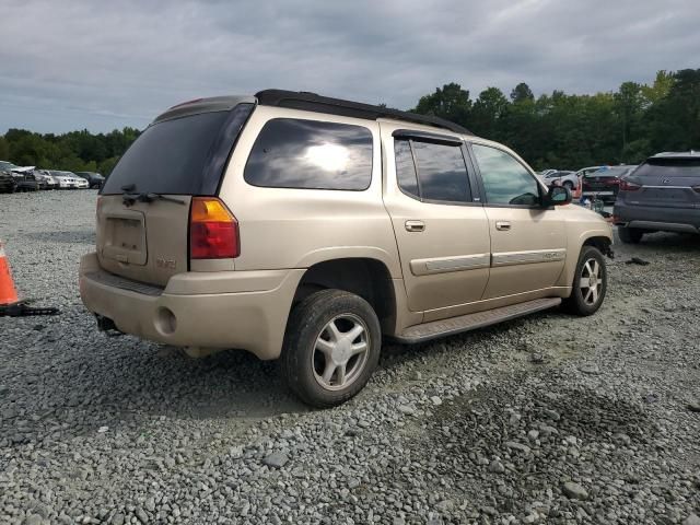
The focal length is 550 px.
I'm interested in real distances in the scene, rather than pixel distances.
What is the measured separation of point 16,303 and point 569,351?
5.02 meters

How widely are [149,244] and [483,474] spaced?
6.97 feet

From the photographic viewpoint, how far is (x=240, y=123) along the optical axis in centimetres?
302

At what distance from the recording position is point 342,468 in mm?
2654

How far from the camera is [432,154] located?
3.98 meters

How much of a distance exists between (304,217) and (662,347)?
10.5 ft

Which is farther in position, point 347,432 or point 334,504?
point 347,432

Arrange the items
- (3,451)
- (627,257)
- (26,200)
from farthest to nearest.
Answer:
(26,200) > (627,257) > (3,451)

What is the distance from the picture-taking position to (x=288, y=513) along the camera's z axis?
2.32 m

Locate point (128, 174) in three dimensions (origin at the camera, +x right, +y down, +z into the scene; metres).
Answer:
(-1.40, -0.56, 3.48)

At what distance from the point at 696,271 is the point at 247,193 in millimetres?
7280

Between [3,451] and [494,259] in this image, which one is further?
[494,259]

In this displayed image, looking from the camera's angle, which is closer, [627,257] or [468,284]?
[468,284]

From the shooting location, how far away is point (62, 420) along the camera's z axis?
312 centimetres

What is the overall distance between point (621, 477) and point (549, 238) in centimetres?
257

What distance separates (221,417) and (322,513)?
108 centimetres

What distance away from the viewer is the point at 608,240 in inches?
221

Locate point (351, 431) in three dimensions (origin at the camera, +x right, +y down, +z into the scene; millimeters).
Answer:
(9, 919, 2992)

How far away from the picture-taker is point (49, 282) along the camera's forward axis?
6.64 meters

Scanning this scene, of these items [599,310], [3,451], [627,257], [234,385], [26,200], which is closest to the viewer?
[3,451]

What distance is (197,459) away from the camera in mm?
2736

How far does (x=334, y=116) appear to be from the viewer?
135 inches

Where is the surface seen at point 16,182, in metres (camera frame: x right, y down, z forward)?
(-16.22, -3.91, 26.78)
